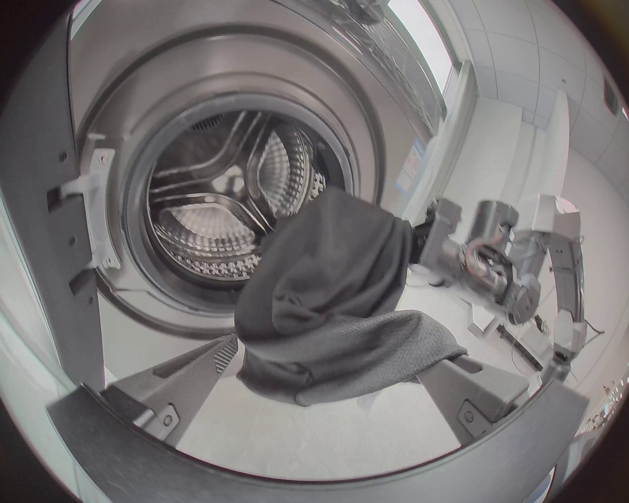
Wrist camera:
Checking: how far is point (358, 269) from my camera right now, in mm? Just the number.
145
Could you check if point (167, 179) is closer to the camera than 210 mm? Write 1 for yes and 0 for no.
0
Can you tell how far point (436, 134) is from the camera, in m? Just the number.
0.263
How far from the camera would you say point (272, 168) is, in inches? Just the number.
17.6
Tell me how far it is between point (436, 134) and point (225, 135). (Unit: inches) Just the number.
18.8
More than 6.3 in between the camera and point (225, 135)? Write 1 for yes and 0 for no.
1
